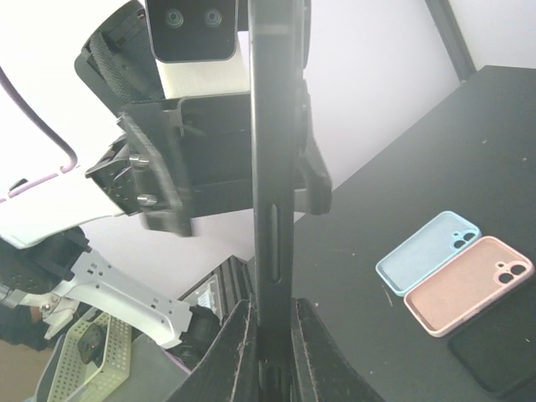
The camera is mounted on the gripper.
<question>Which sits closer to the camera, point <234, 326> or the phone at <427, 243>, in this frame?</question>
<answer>point <234, 326></answer>
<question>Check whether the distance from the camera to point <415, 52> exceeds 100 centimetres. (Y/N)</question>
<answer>N.</answer>
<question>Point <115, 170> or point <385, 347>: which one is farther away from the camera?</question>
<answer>point <385, 347></answer>
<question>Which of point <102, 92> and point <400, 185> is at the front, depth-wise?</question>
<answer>point <102, 92></answer>
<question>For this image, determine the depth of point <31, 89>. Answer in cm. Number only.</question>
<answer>61.0</answer>
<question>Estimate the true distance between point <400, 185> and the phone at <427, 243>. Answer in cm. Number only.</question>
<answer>16.1</answer>
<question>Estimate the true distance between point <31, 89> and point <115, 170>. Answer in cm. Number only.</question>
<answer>48.0</answer>
